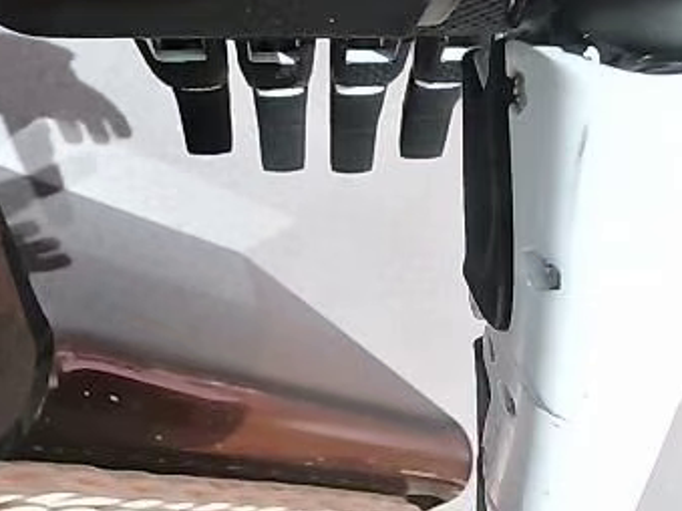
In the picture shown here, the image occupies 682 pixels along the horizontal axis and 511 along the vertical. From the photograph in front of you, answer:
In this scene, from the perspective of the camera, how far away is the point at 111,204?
617 millimetres

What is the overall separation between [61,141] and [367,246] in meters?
0.385

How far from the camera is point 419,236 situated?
87.1cm

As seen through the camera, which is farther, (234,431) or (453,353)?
(453,353)

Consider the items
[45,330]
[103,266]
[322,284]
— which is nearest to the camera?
[45,330]

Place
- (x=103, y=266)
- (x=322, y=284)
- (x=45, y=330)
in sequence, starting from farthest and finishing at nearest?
(x=322, y=284), (x=103, y=266), (x=45, y=330)

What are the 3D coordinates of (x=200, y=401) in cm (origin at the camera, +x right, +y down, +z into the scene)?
(-6.3, 6.5, 29.3)

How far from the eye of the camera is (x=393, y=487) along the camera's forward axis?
14.83 inches

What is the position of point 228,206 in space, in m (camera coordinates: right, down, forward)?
(-0.121, -0.053, 0.693)

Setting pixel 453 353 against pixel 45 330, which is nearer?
pixel 45 330

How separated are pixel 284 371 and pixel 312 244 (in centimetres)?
41.7

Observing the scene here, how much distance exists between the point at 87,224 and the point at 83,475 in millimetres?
290

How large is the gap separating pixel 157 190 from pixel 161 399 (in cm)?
39.8

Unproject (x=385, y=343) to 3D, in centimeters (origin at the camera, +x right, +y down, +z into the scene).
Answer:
(5.7, 11.3, 85.8)

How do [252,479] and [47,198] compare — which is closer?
[252,479]

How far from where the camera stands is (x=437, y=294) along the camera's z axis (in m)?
0.904

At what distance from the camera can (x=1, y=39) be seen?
539mm

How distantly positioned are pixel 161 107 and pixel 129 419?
43.1 cm

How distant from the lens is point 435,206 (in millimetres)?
879

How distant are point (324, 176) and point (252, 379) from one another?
0.470m

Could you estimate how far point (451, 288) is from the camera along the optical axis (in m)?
0.919

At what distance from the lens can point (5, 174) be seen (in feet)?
1.748

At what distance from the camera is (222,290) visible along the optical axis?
0.484 m
